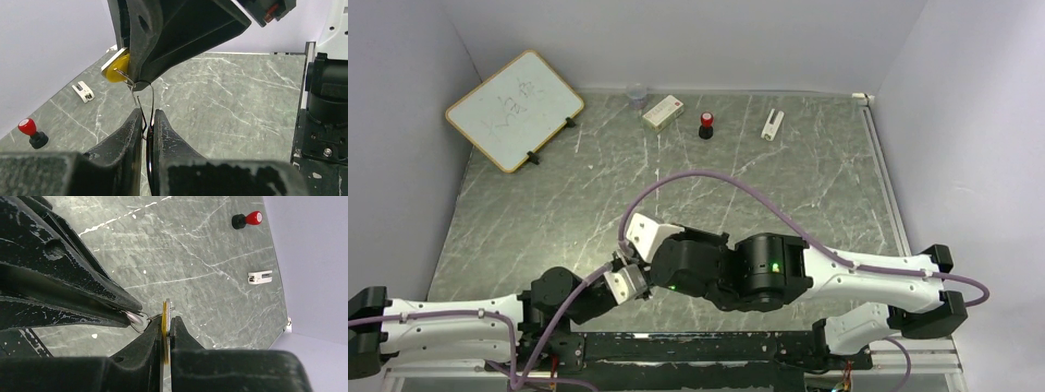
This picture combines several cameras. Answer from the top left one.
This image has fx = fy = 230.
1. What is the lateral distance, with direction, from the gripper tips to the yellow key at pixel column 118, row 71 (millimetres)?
left 25
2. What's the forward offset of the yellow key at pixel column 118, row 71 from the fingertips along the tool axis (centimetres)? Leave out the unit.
0.7
